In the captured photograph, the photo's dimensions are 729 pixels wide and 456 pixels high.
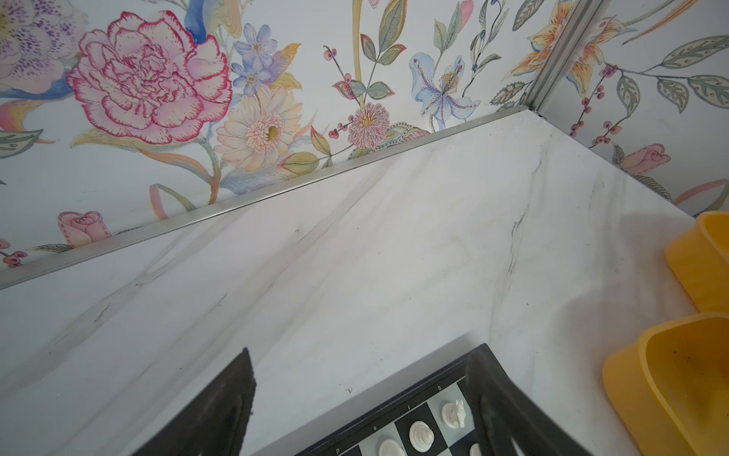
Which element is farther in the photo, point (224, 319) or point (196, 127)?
point (196, 127)

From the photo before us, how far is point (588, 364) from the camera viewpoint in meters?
0.289

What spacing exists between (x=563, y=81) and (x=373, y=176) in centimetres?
52.7

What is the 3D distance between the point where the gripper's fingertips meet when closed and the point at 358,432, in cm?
18.2

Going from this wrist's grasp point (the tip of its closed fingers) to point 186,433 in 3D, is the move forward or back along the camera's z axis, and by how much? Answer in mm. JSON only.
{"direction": "back", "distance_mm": 34}

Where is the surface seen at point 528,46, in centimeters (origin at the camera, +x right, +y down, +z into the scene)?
(35.4, -34.5, 54.0)

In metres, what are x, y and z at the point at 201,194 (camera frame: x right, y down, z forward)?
(-0.251, -0.040, 0.404)

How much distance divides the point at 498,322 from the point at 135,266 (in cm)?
46.3

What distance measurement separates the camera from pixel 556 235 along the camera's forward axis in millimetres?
391

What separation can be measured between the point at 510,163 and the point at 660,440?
38.5 cm

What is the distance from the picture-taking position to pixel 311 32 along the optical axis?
33.8 cm

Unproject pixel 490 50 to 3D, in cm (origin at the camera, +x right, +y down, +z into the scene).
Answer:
(25.7, -31.6, 50.7)

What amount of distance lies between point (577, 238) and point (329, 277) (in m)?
0.377

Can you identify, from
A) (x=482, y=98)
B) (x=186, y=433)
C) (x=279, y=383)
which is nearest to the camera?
(x=186, y=433)

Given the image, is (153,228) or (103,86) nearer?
(103,86)

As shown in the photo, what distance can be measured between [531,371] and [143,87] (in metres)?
0.526

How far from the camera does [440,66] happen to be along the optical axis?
0.479 meters

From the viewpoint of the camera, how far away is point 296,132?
420mm

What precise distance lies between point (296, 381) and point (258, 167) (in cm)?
30.3

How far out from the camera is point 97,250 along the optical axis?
351 millimetres

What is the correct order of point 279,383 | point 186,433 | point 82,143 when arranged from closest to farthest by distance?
point 186,433 < point 279,383 < point 82,143

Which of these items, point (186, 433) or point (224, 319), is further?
point (224, 319)

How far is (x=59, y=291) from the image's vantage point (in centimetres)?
30.7

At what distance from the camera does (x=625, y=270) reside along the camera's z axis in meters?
0.361

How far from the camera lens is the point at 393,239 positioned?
1.227 ft

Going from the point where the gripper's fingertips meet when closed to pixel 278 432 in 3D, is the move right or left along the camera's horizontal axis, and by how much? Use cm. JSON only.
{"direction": "left", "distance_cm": 7.7}

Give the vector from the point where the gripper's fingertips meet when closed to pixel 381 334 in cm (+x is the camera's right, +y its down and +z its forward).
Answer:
(2.4, 7.2, 20.2)
